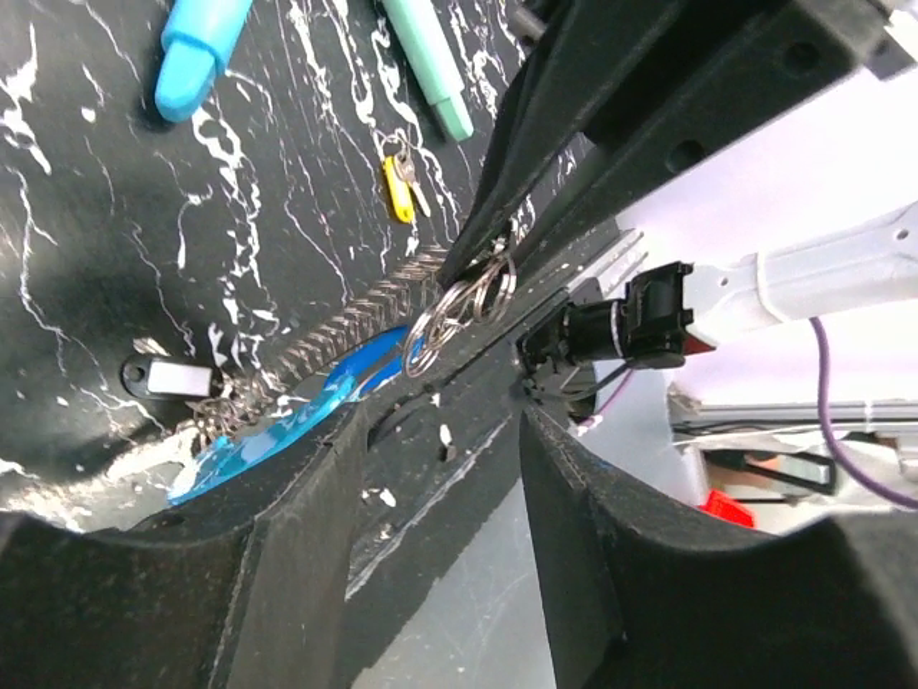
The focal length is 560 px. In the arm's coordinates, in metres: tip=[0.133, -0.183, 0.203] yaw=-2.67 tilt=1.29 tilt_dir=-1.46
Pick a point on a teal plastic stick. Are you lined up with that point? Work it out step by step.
Teal plastic stick: pixel (432, 73)
Going straight down, the gripper lands at: (141, 446)
Error right in the image ≈ 0.161 m
Error up in the image ≈ 0.294 m
Image right, in the arm's axes = (cos(yaw), sin(yaw)) = (cos(-2.67), sin(-2.67)) = (-0.891, -0.454)
Image up, in the arm's axes = (-sin(yaw), cos(yaw)) = (0.454, -0.891)
Move = error right · image right + error up · image up = 0.161 · (-0.891, -0.454) + 0.294 · (0.454, -0.891) = (-0.010, -0.335) m
Goal = tip + move = (0.133, -0.183) + (-0.010, -0.335) = (0.123, -0.518) m
Distance to move = √((-0.010)² + (-0.335)²) = 0.335 m
Lined up (within 0.02 m)? 0.335 ≥ 0.02, so no
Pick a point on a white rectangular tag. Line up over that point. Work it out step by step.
White rectangular tag: pixel (180, 376)
Going straight down, the gripper lands at: (141, 446)
Error right in the image ≈ 0.011 m
Error up in the image ≈ 0.036 m
Image right, in the arm's axes = (cos(yaw), sin(yaw)) = (cos(-2.67), sin(-2.67)) = (-0.891, -0.454)
Image up, in the arm's axes = (-sin(yaw), cos(yaw)) = (0.454, -0.891)
Move = error right · image right + error up · image up = 0.011 · (-0.891, -0.454) + 0.036 · (0.454, -0.891) = (0.007, -0.037) m
Goal = tip + move = (0.133, -0.183) + (0.007, -0.037) = (0.140, -0.220) m
Distance to move = √(0.007² + (-0.037)²) = 0.038 m
Lined up before moving (within 0.02 m)? 0.038 ≥ 0.02, so no
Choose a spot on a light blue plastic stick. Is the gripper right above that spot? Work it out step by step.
Light blue plastic stick: pixel (202, 43)
Going straight down, the gripper lands at: (141, 446)
Error right in the image ≈ -0.014 m (as if seen from straight overhead; perspective puts the point's pixel right of the landing spot)
Error up in the image ≈ 0.196 m
Image right, in the arm's axes = (cos(yaw), sin(yaw)) = (cos(-2.67), sin(-2.67)) = (-0.891, -0.454)
Image up, in the arm's axes = (-sin(yaw), cos(yaw)) = (0.454, -0.891)
Move = error right · image right + error up · image up = -0.014 · (-0.891, -0.454) + 0.196 · (0.454, -0.891) = (0.101, -0.168) m
Goal = tip + move = (0.133, -0.183) + (0.101, -0.168) = (0.234, -0.351) m
Distance to move = √(0.101² + (-0.168)²) = 0.196 m
Lined up (within 0.02 m)? 0.196 ≥ 0.02, so no
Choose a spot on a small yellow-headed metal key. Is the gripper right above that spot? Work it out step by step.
Small yellow-headed metal key: pixel (398, 188)
Going straight down, the gripper lands at: (141, 446)
Error right in the image ≈ 0.150 m
Error up in the image ≈ 0.197 m
Image right, in the arm's axes = (cos(yaw), sin(yaw)) = (cos(-2.67), sin(-2.67)) = (-0.891, -0.454)
Image up, in the arm's axes = (-sin(yaw), cos(yaw)) = (0.454, -0.891)
Move = error right · image right + error up · image up = 0.150 · (-0.891, -0.454) + 0.197 · (0.454, -0.891) = (-0.044, -0.244) m
Goal = tip + move = (0.133, -0.183) + (-0.044, -0.244) = (0.089, -0.427) m
Distance to move = √((-0.044)² + (-0.244)²) = 0.248 m
Lined up (within 0.02 m)? 0.248 ≥ 0.02, so no
